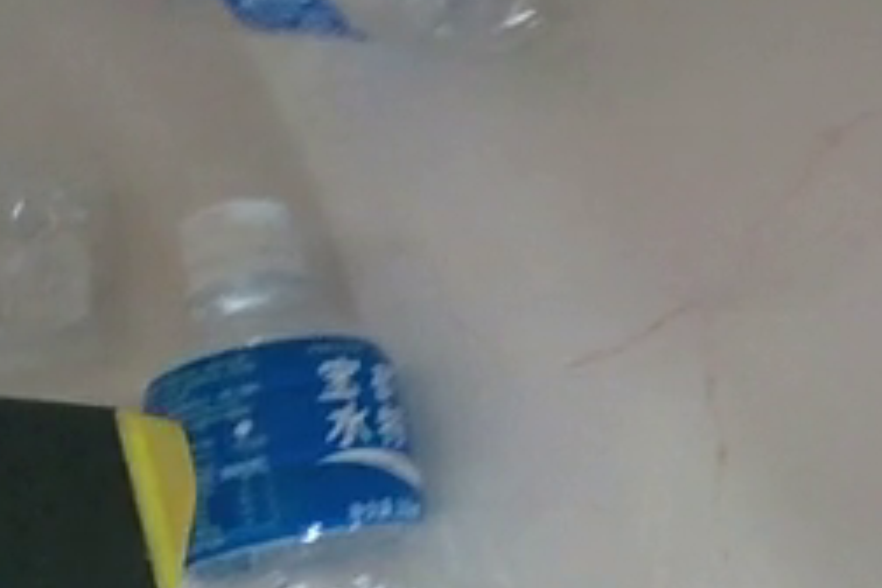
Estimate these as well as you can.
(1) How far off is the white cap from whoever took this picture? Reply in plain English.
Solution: Roughly 0.337 m from the viewpoint.
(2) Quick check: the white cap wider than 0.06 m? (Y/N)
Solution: N
